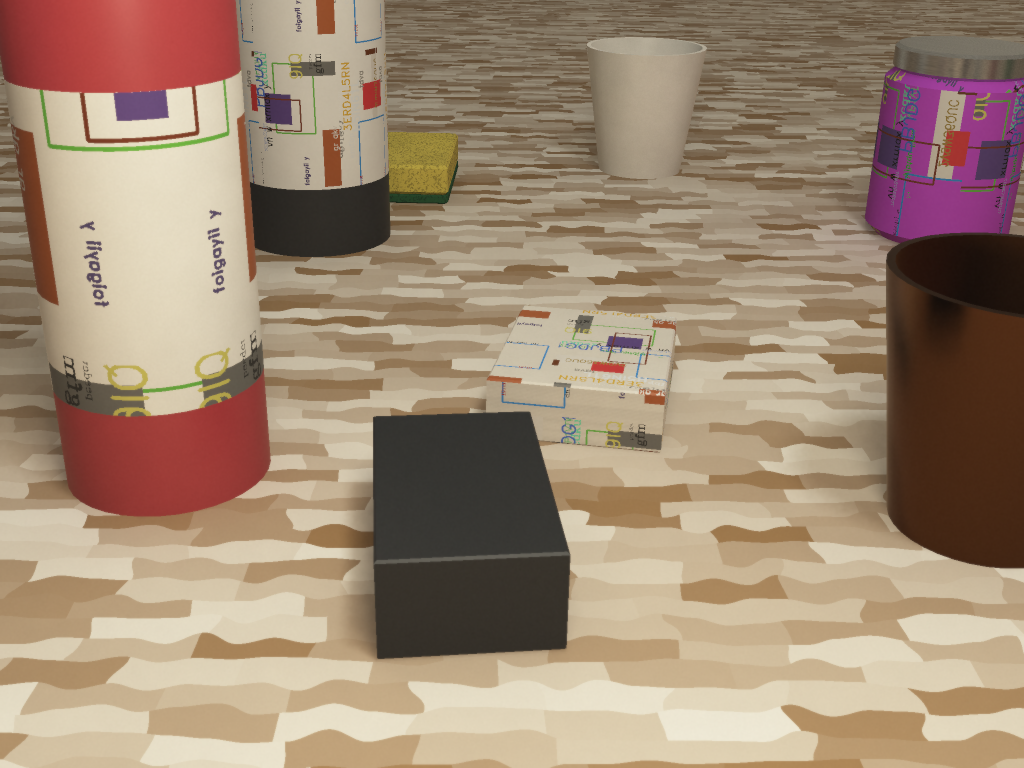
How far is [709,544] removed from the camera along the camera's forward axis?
416 millimetres

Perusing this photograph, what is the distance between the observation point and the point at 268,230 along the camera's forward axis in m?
0.695

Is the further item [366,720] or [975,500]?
[975,500]

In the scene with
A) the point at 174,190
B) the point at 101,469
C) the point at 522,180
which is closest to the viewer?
the point at 174,190

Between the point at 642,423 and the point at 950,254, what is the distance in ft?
0.429

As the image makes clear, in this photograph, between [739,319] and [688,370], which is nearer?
[688,370]

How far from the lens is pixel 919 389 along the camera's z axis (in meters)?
0.392

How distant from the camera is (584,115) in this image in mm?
1071

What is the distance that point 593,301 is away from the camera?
0.635 metres

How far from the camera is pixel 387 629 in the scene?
34.9 cm

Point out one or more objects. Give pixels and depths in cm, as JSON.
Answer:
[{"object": "box", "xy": [465, 537], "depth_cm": 35.2}, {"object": "sponge", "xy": [422, 166], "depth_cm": 79.2}]

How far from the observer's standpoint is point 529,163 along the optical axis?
90.7 cm

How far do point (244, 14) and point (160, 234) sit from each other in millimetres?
305

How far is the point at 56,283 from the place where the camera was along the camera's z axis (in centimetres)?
39.7

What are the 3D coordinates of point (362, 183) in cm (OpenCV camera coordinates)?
(-8.7, -11.6, 69.1)

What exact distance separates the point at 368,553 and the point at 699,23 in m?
1.387

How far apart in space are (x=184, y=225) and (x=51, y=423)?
0.489 ft

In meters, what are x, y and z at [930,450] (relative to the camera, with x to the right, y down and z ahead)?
(0.139, 0.022, 0.397)
